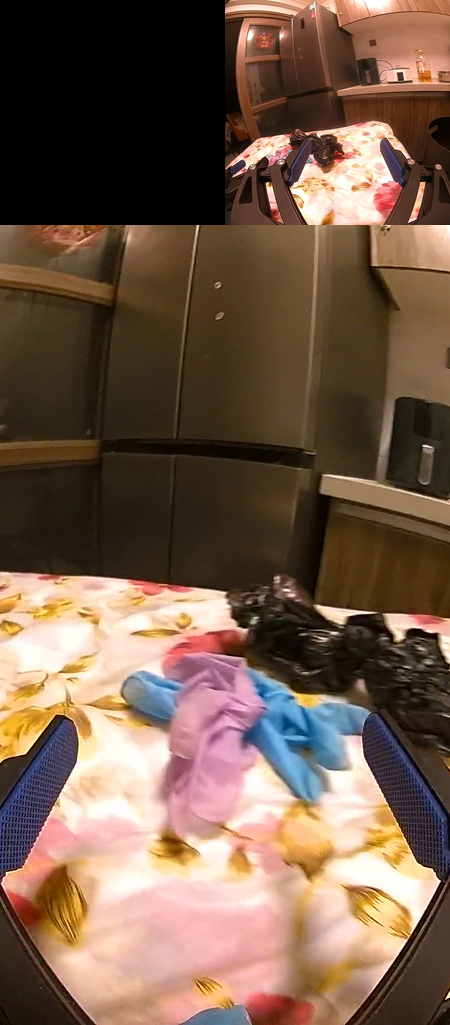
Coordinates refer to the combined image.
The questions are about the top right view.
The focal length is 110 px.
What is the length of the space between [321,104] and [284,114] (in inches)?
27.86

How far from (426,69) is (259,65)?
186.3cm

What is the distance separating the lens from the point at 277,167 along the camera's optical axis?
0.066 metres

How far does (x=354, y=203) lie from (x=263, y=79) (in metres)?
1.445

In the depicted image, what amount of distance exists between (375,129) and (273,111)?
1.225 meters

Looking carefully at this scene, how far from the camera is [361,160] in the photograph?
0.280m

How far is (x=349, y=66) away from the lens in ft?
3.727

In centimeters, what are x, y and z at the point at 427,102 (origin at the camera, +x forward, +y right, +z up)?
(56.1, 63.5, 7.6)

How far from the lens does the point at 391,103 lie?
0.726m

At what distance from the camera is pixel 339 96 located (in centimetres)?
96.5

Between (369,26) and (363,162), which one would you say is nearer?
(363,162)

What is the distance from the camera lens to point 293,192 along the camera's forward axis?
179 mm

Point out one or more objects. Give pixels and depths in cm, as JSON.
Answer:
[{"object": "kitchen counter", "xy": [398, 86], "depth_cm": 65.2}]

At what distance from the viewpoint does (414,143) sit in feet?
2.281

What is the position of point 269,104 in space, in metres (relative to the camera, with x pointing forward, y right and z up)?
(1.103, -0.831, 0.096)

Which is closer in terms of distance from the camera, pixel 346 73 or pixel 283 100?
pixel 346 73

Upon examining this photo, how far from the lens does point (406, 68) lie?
79.7cm

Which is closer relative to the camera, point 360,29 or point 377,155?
point 377,155
